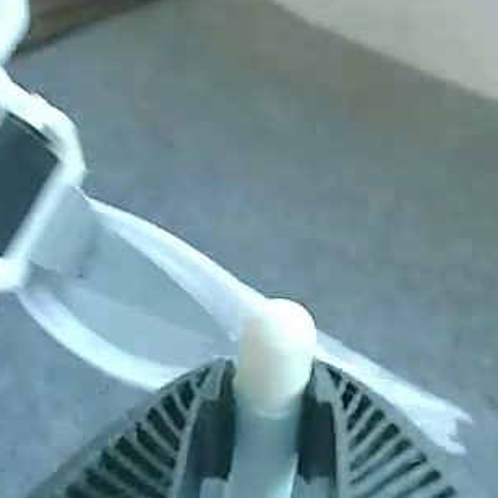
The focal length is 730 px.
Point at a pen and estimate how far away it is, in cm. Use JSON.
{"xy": [271, 343], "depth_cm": 12.0}
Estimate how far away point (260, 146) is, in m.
0.57
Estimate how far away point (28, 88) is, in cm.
63.8
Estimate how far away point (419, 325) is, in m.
0.44
